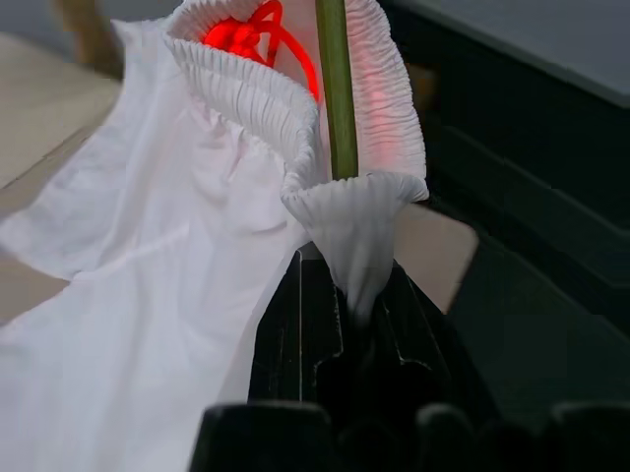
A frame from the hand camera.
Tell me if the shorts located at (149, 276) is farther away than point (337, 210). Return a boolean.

True

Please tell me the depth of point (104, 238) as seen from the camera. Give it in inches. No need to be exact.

Approximately 11 inches.

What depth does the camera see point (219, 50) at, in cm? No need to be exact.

Approximately 12 centimeters.

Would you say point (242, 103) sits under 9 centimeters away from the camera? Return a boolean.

False

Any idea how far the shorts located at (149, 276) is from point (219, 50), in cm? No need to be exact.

Approximately 19 centimeters.

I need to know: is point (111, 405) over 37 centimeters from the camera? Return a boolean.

False

